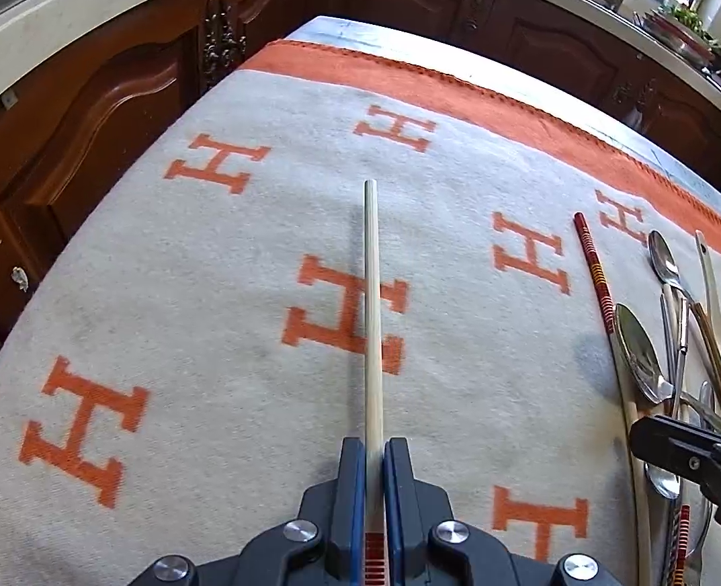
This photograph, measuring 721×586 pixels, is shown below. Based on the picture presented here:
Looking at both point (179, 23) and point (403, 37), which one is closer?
point (179, 23)

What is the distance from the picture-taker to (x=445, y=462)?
0.443ft

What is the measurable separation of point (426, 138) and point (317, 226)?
0.373 feet

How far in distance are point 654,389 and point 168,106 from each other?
47.4 cm

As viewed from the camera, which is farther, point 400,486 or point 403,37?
point 403,37

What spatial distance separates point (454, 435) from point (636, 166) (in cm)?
34.4

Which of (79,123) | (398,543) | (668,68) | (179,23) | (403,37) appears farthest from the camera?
(668,68)

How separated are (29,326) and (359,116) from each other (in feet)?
0.74

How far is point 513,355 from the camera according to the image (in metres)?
0.17

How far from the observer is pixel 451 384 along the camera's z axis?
0.15m

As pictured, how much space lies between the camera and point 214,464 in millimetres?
121

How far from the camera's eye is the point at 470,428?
14.4 centimetres

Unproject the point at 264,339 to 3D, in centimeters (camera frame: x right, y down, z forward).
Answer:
(-3.6, 1.7, 15.1)

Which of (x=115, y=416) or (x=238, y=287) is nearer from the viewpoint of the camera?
(x=115, y=416)

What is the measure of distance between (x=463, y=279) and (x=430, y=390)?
0.06 m

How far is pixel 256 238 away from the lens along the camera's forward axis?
179 mm

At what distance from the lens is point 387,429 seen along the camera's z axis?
0.14 meters

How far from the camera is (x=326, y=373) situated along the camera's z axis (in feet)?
0.48

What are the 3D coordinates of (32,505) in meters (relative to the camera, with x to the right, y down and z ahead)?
(-0.116, 0.068, 0.095)

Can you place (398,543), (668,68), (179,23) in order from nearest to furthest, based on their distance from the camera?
(398,543) → (179,23) → (668,68)

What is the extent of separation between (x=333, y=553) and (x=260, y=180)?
178 mm

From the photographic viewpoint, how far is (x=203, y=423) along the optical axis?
0.13 meters

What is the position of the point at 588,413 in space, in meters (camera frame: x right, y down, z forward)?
(0.101, 0.051, 0.158)
